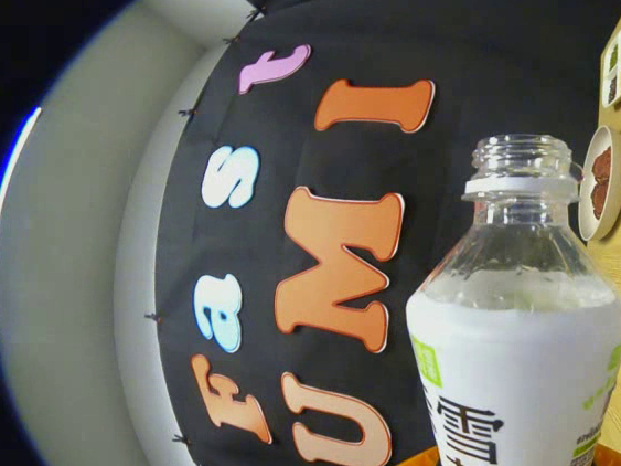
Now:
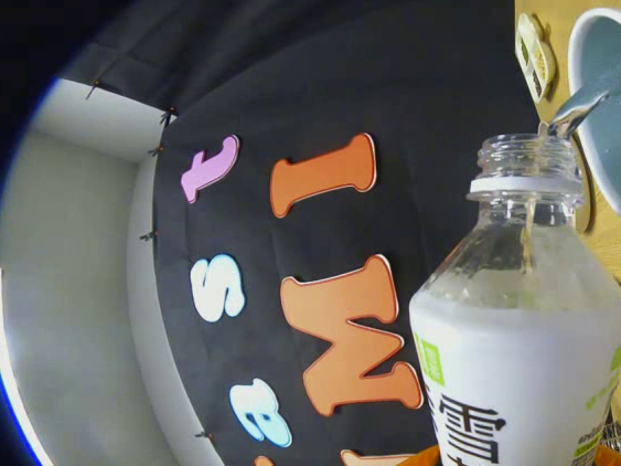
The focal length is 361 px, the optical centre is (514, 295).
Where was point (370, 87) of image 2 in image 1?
[458, 38]
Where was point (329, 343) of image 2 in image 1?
[315, 262]
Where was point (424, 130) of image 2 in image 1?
[492, 94]
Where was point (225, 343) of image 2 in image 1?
[214, 231]
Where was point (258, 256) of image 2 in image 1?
[282, 159]
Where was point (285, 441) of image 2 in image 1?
[231, 346]
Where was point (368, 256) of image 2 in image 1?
[387, 192]
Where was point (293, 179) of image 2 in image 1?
[346, 100]
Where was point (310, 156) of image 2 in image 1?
[371, 85]
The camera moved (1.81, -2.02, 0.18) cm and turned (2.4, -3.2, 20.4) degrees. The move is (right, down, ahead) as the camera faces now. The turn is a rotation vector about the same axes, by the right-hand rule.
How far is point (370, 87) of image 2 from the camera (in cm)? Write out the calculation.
In image 1: (458, 38)
Lens distortion: too large to triangulate
Depth ≈ 68.1 cm
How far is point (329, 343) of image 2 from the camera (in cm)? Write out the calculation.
In image 1: (315, 262)
Lens distortion: too large to triangulate
Depth ≈ 71.8 cm
